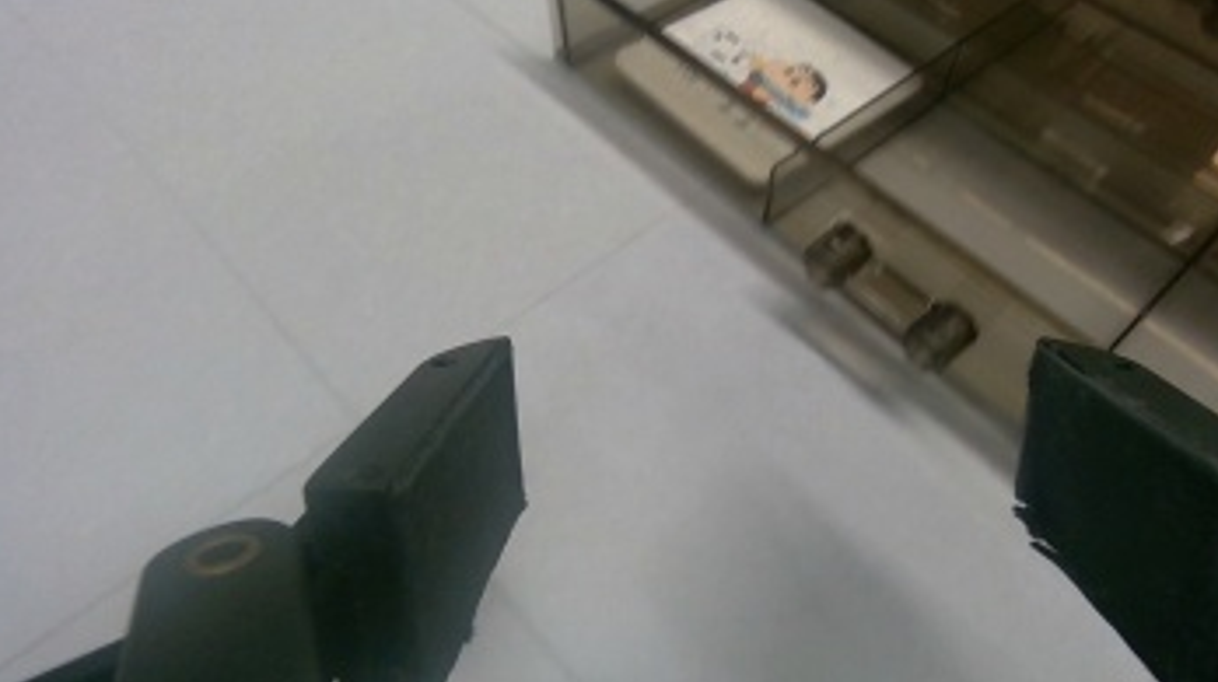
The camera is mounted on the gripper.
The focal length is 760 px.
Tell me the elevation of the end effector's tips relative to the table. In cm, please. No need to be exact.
3cm.

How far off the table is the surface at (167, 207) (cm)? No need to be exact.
0cm.

